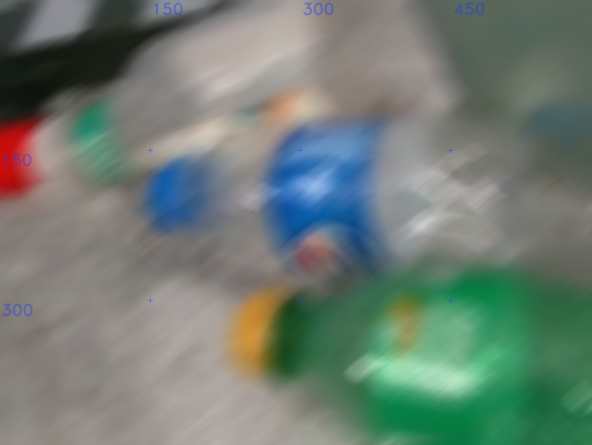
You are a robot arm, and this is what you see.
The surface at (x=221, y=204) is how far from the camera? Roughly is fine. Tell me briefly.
That's 326 millimeters.
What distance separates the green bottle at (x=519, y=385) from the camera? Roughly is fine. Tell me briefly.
That's 229 millimeters.
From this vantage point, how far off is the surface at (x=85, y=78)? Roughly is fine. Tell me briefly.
Maybe 467 millimeters.
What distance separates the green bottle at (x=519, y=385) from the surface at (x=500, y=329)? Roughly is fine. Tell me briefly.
Estimated: 16 millimeters.
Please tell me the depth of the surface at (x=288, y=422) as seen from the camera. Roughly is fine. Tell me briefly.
I'd say 314 millimeters.
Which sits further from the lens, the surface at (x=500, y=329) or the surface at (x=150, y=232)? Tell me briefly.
It's the surface at (x=150, y=232).
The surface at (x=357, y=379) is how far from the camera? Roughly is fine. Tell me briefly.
Estimated at 253 millimeters.
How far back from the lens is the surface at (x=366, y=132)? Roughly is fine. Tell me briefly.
299 millimeters from the camera.
